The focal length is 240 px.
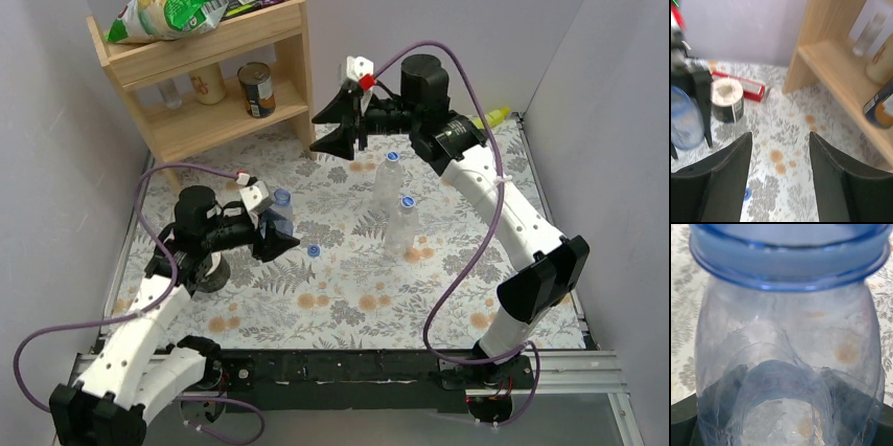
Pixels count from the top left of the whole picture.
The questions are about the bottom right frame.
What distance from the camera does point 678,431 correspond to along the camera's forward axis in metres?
0.056

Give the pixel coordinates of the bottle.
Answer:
(788, 395)

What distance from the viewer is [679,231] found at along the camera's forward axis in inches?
20.70

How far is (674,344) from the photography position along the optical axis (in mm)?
405

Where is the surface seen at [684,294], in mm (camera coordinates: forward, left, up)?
(452, 182, 75)

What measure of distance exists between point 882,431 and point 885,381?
0.376m

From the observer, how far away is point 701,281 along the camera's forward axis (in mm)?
467

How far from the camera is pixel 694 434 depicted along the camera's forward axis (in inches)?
2.54

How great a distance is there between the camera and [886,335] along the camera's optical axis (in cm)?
43.3

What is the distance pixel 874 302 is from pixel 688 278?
0.367 m

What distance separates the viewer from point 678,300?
1.458 ft

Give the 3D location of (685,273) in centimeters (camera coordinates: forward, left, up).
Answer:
(47.5, 18.9, 12.1)

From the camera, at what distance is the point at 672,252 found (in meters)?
0.498
